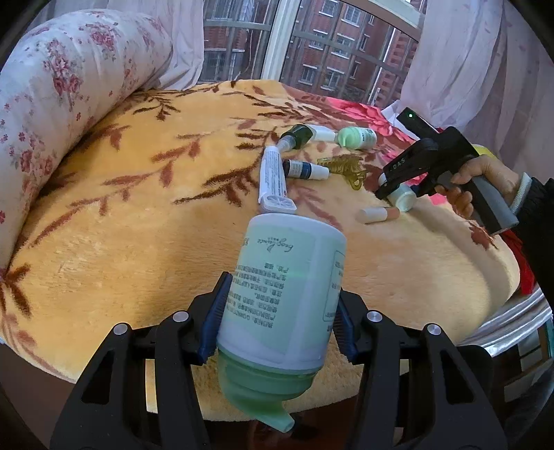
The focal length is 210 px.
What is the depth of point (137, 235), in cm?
14.2
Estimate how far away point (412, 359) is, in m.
0.061
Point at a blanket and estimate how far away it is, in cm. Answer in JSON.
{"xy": [135, 227], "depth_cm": 14.7}
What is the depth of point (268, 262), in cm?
7.9
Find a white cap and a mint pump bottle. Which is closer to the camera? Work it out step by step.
White cap: pixel (272, 204), depth ≈ 18.3 cm
Mint pump bottle: pixel (276, 327), depth ≈ 6.9 cm
Comparison: 6.9 < 18.3
Answer: mint pump bottle
